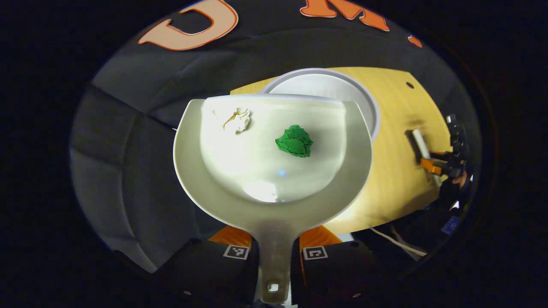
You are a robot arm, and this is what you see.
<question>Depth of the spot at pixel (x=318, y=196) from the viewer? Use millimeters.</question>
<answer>Roughly 131 millimeters from the viewpoint.</answer>
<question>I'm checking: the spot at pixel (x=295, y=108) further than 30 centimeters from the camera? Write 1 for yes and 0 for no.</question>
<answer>0</answer>
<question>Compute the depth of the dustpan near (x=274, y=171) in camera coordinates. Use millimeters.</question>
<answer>It's about 149 millimeters away.</answer>
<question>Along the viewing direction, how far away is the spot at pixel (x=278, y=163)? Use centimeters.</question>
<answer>It's about 15.2 centimeters away.</answer>
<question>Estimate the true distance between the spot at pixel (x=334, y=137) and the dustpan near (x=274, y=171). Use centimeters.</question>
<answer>Around 8.9 centimeters, point to point.</answer>
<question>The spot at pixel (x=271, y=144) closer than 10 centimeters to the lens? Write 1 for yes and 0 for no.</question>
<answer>0</answer>
